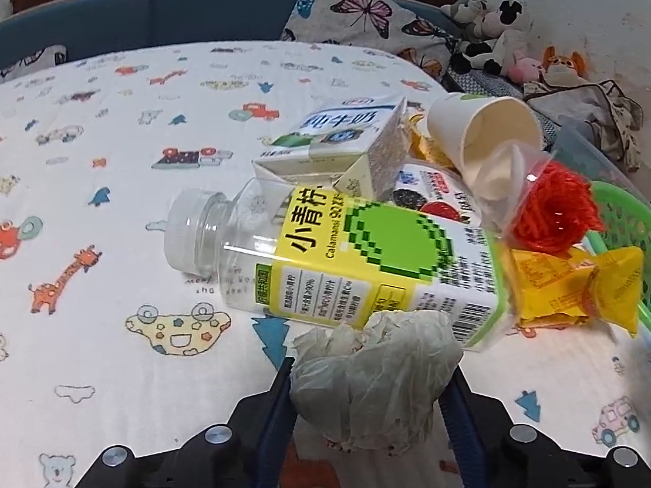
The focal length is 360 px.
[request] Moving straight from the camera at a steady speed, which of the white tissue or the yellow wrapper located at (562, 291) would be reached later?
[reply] the yellow wrapper
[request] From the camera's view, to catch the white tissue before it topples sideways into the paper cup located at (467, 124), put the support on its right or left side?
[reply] right
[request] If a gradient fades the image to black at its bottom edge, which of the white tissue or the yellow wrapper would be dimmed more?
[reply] the white tissue
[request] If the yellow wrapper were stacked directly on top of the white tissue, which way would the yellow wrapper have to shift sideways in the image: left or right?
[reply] left
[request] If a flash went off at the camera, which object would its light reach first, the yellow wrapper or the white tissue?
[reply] the white tissue
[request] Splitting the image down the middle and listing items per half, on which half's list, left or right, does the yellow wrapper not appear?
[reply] left
